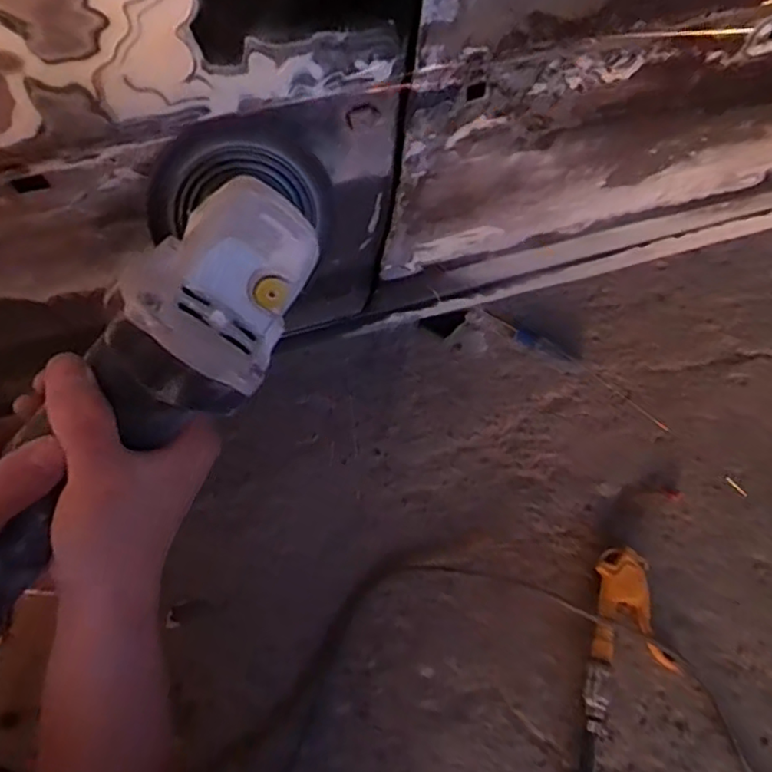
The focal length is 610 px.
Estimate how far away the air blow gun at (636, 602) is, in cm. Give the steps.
Edges: (622, 547), (602, 736)
Actual size ~ 19.9 cm
Size in the image = sqrt((622 - 602)**2 + (736 - 547)**2) = 190 px
Depth = focal length * actual size / size in the image = 610 * 19.9 / 190 = 63.9 cm
